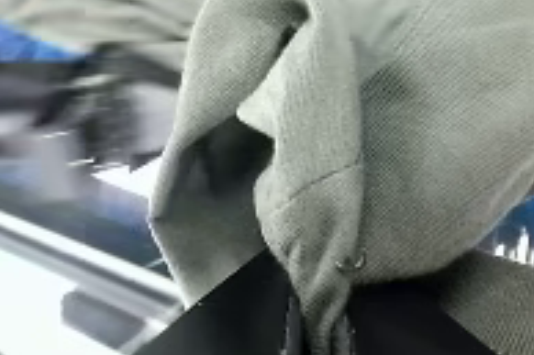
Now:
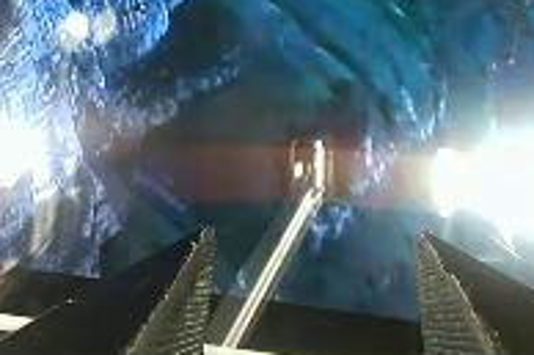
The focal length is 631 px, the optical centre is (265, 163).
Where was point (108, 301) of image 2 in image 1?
on the gripper
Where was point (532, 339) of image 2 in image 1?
on the gripper
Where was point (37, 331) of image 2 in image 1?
on the gripper
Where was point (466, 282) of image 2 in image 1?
on the gripper
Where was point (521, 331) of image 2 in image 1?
on the gripper
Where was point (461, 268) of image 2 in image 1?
on the gripper
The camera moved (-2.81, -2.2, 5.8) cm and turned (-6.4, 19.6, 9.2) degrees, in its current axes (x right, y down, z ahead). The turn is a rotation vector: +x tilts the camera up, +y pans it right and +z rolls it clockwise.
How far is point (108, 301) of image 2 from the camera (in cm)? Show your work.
Match in image 1: it moves with the camera, so can't triangulate
Depth ≈ 12.5 cm
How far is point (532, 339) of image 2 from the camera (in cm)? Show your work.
Match in image 1: it moves with the camera, so can't triangulate
Depth ≈ 11.7 cm
